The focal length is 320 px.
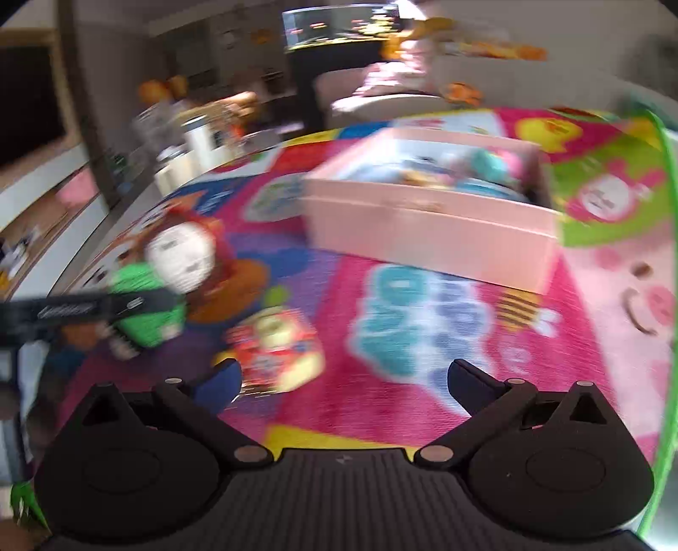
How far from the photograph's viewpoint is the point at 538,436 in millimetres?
54

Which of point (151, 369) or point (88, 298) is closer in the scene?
point (88, 298)

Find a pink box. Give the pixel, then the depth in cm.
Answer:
[428,221], 20.1 cm

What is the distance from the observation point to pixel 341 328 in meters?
0.201

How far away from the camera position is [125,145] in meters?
2.524

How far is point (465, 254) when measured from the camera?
20.5 centimetres

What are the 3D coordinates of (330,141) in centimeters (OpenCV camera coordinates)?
(-2.3, -24.6, 49.5)

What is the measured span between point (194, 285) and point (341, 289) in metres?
0.110

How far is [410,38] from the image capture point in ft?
5.104

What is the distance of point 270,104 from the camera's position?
3.333 metres

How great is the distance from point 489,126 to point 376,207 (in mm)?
371

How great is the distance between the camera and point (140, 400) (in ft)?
0.245

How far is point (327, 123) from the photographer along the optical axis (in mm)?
1939

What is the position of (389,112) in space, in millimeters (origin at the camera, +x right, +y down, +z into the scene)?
(201, -776, 1241)

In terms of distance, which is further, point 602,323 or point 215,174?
point 215,174

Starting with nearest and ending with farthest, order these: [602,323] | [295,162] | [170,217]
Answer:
[602,323] < [170,217] < [295,162]

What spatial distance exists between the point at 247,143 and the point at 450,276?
1284 mm

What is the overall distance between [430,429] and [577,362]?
102 millimetres
